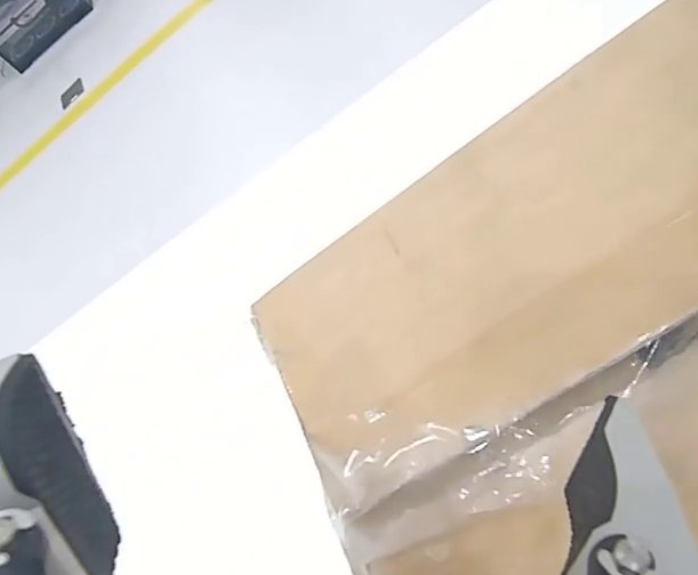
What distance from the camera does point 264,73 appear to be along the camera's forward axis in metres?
1.736

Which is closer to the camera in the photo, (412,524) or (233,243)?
(412,524)

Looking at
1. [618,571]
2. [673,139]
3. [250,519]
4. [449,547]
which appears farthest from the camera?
[250,519]

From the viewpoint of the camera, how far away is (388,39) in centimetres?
157.8

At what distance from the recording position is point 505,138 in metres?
0.253

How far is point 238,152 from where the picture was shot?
1.612 m

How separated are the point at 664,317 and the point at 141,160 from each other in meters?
1.853

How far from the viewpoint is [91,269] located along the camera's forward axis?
5.466 feet

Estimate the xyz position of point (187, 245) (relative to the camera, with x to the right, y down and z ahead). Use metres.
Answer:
(-0.164, -0.042, 0.562)

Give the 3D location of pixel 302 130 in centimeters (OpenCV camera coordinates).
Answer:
(-12.7, -41.8, 154.2)

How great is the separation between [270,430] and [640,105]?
318 millimetres

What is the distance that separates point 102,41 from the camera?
232.6 cm

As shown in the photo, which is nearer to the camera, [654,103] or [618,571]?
[618,571]

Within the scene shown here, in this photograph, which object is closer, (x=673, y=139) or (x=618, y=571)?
(x=618, y=571)

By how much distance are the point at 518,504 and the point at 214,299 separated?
0.385 m

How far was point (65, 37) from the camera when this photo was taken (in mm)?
2522

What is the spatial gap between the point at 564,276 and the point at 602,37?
1.121 ft

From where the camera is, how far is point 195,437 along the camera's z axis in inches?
17.55

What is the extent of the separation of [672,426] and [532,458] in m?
0.044

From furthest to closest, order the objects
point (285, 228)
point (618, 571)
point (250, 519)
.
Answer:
point (285, 228) → point (250, 519) → point (618, 571)

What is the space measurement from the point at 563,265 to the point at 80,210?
6.276ft

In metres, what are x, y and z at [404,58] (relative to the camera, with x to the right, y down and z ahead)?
(0.143, -0.586, 1.512)

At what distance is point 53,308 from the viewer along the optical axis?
1.669 m
